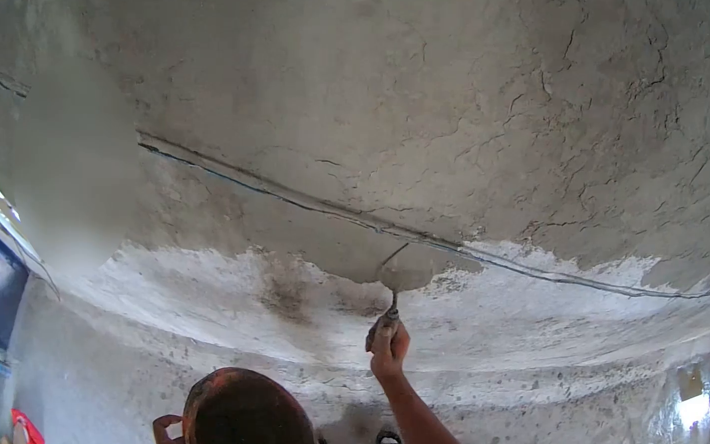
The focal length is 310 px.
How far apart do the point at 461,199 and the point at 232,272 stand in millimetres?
461

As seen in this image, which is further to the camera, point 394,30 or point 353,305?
point 353,305

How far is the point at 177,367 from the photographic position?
1.273 m

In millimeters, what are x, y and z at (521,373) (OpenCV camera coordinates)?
(821, 751, 1234)

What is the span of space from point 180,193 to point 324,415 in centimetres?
127.5

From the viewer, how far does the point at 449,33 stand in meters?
0.204

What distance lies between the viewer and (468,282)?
507 mm

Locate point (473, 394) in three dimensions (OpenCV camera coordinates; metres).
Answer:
(0.559, 0.826, 1.234)

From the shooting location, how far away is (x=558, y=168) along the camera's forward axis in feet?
0.943

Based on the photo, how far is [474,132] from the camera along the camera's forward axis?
277mm

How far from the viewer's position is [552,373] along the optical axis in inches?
47.13

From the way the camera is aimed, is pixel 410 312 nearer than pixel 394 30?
No

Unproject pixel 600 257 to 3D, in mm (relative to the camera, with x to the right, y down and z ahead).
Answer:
(417, 59, 402)

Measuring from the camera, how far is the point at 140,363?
3.981ft

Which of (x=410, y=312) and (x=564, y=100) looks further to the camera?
(x=410, y=312)

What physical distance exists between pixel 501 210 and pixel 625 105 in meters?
0.205

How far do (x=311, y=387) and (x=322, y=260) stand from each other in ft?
3.446

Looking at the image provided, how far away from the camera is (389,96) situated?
0.259m

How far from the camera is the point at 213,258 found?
55.7 centimetres

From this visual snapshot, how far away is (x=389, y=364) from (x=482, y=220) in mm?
309

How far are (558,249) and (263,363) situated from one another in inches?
51.56
